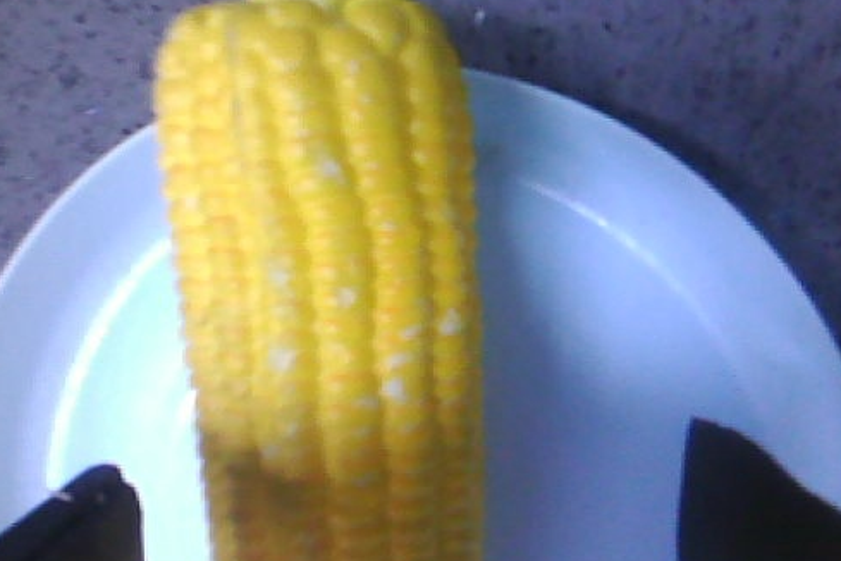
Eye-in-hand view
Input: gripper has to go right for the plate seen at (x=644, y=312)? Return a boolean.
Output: true
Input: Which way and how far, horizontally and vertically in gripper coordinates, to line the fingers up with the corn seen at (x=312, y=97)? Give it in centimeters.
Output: 1.6 cm left, 5.4 cm up
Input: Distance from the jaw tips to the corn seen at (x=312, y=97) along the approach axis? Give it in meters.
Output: around 0.022 m
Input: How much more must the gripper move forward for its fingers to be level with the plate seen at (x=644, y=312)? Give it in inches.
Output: around 2.1 in
